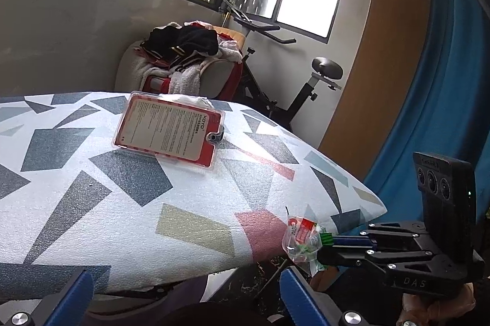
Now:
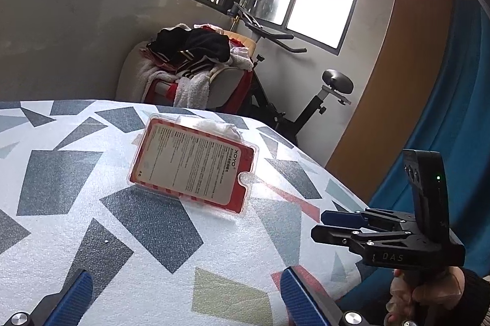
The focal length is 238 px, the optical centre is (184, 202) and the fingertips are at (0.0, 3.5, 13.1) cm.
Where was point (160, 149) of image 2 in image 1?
[139, 119]
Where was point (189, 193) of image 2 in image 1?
[164, 151]
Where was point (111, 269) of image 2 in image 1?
[91, 202]
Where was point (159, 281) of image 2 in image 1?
[130, 211]
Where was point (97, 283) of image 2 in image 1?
[79, 211]
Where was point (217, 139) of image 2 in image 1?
[188, 108]
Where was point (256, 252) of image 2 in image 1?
[222, 196]
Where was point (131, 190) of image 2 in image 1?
[115, 152]
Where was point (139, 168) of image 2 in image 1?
[122, 134]
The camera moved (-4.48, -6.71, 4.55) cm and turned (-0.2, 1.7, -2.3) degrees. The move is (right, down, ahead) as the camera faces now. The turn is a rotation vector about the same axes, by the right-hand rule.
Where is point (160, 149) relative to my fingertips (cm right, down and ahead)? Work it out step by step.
Same point in image 1: (139, 119)
Lens distortion: too large to triangulate
Depth by eye ≈ 31.3 cm
Right of the camera ≈ -3.3 cm
Down from the camera ≈ -7.1 cm
From the fingertips = (right, down, depth) - fingertips = (-3.3, -7.1, 31.3) - (0.0, 3.5, 13.1) = (-3.3, -10.6, 18.2) cm
Between the fingers? no
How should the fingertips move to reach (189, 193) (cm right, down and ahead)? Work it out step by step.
Same point in image 1: (164, 151)
Lens distortion: small
With the camera's turn undone = (164, 151) rotated by (0.2, -1.7, 2.3) degrees = (159, 149)
Shift in y = 149 - 193 = -44 px
Pixels from centre = 149 - 202 = -53 px
Depth = (focal length × move down - pixels from centre × move ahead) / shift = (238 × (-6.71) - (-53) × 4.55) / (-44) = (-1596.98 - (-241.15)) / (-44) = -1355.83 / (-44) = 30.8 cm
Right of the camera = (x - centre x) × depth / focal length = (189 - 184) × 30.8 / 238 = 0.6 cm
Down from the camera = (y - centre y) × depth / focal length = (193 - 202) × 30.8 / 238 = -1.2 cm
From the fingertips = (right, down, depth) - fingertips = (0.6, -1.2, 30.8) - (0.0, 3.5, 13.1) = (0.6, -4.7, 17.7) cm
Between the fingers? no
